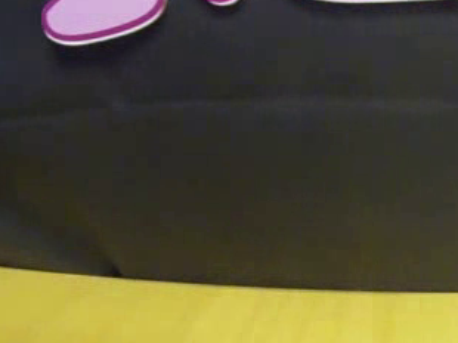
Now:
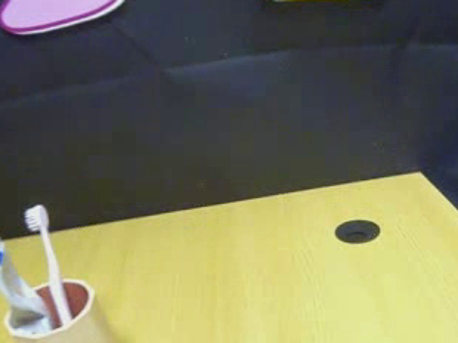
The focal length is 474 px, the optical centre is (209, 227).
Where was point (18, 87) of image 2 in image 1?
[283, 85]
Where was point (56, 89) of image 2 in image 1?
[351, 96]
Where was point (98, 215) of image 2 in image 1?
[343, 280]
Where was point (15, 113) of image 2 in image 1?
[276, 120]
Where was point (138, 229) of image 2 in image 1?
[404, 315]
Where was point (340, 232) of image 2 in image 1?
out of view
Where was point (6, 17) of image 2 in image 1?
out of view
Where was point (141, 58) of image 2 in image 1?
out of view
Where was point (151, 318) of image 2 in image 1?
out of view
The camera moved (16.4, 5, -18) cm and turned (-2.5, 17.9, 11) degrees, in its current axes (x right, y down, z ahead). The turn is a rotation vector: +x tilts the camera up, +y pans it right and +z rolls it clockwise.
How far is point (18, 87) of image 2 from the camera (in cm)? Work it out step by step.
In image 1: (283, 85)
Lens distortion: too large to triangulate
Depth by eye ≈ 53.7 cm
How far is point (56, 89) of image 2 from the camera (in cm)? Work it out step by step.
In image 1: (351, 96)
Lens distortion: too large to triangulate
Depth by eye ≈ 54.5 cm
